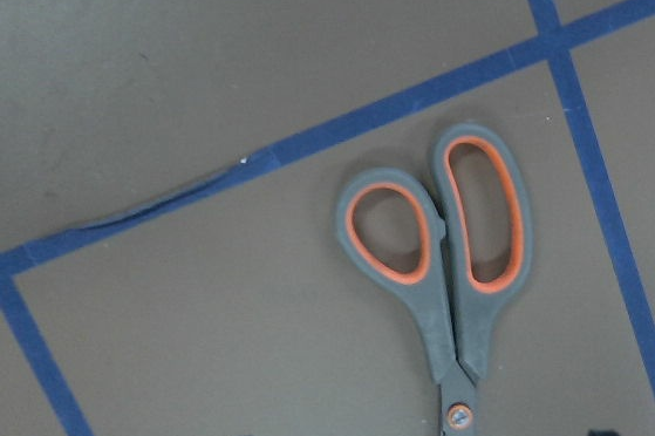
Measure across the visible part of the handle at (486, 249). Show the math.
Actual size ≈ 3.5 cm
Edge pixels: (451, 255), (532, 243)
Size in the image = √((532 − 451)² + (255 − 243)²) = 82 px
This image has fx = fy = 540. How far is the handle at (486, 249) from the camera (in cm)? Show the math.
Distance from the camera = focal length × actual size / size in the image = 540 × 3.5 / 82 = 23.0 cm
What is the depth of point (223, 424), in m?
0.230
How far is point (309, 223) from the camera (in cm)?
22.1
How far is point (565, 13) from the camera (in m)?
0.218
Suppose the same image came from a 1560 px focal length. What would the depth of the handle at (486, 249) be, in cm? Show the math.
Distance from the camera = focal length × actual size / size in the image = 1560 × 3.5 / 82 = 66.6 cm
